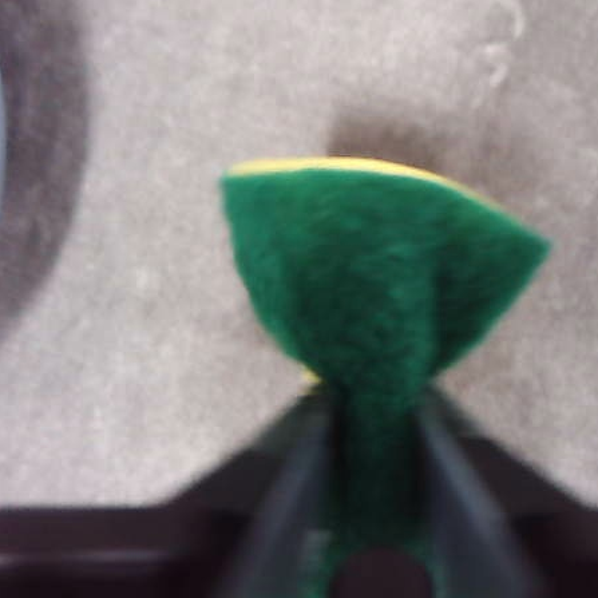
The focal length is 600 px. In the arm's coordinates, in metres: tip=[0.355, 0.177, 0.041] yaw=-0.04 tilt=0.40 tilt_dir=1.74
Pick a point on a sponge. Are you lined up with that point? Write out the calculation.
Sponge: at (375, 277)
Where the gripper would land: (380, 372)
Error right in the image ≈ 0.002 m
Error up in the image ≈ 0.025 m
Image right, in the arm's axes = (cos(yaw), sin(yaw)) = (cos(-0.04), sin(-0.04)) = (0.999, -0.040)
Image up, in the arm's axes = (-sin(yaw), cos(yaw)) = (0.040, 0.999)
Move = error right × image right + error up × image up = 0.002 × (0.999, -0.040) + 0.025 × (0.040, 0.999) = (0.003, 0.025) m
Goal = tip + move = (0.355, 0.177) + (0.003, 0.025) = (0.358, 0.202) m
Distance to move = √(0.003² + 0.025²) = 0.025 m
Lined up (within 0.02 m)? 0.025 ≥ 0.02, so no
